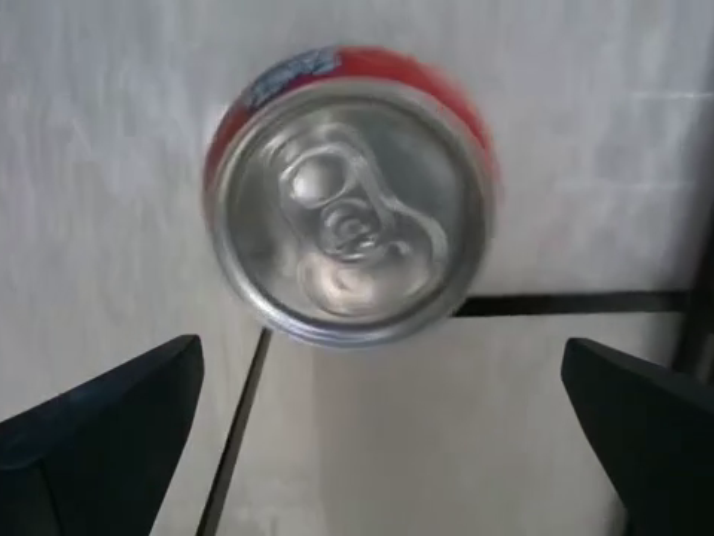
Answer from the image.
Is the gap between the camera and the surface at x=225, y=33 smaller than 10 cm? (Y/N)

N.

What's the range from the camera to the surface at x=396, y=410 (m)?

Its depth is about 0.297 m.

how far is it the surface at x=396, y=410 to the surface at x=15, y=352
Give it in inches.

Straight line: 8.6 in.

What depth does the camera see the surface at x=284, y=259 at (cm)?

Its depth is about 10.6 cm.

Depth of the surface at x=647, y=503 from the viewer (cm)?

I'd estimate 8.4 cm.

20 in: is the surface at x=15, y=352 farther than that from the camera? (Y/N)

N.

